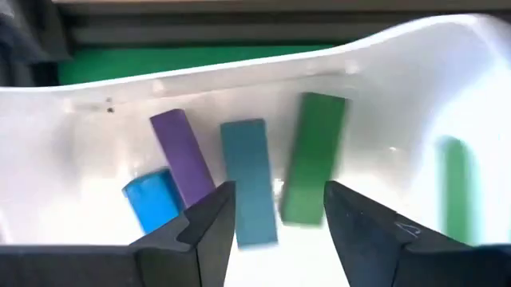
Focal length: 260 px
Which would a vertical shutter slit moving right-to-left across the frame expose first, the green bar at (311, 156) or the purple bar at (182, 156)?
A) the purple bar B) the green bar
B)

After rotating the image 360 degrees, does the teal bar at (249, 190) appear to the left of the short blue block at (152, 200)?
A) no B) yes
A)

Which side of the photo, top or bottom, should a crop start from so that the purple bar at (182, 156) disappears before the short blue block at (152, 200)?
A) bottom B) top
B)

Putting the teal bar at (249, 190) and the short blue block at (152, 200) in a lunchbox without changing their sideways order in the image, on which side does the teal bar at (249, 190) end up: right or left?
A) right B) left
A)

